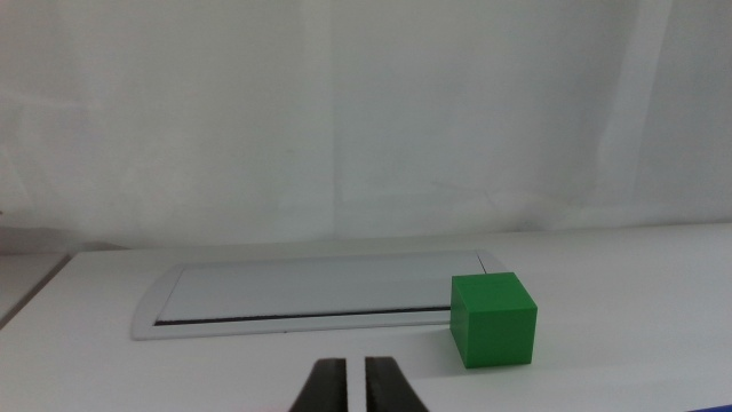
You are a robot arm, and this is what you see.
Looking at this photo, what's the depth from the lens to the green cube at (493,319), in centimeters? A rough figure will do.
35
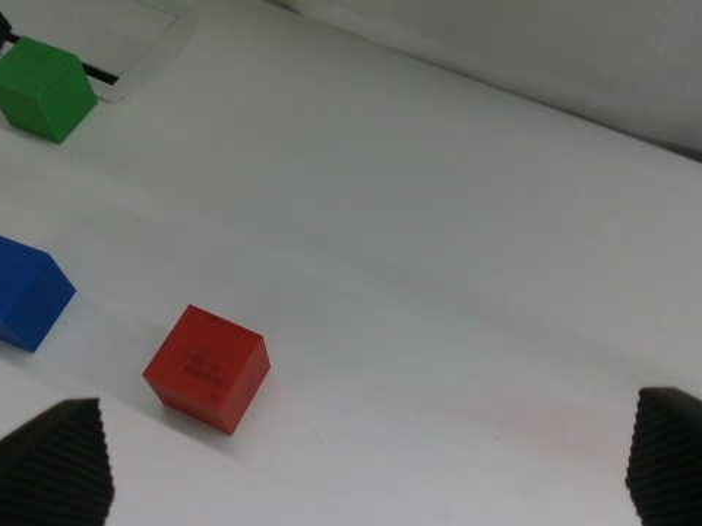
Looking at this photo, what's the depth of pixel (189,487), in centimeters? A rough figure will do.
40
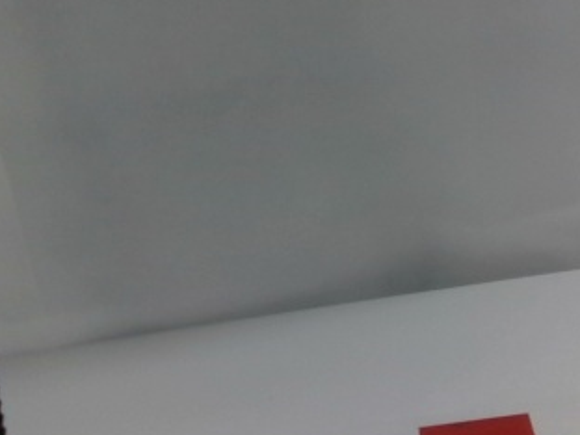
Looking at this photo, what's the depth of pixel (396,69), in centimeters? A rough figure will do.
58
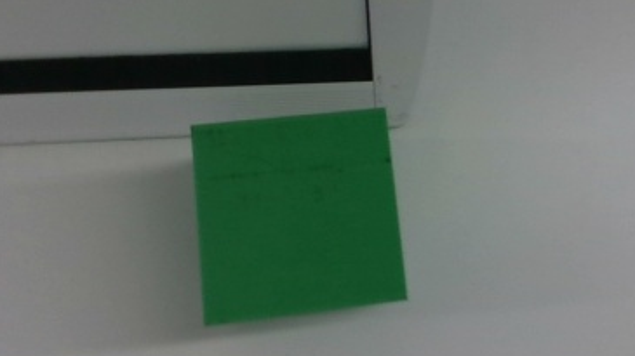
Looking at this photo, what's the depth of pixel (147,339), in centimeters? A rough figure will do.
25
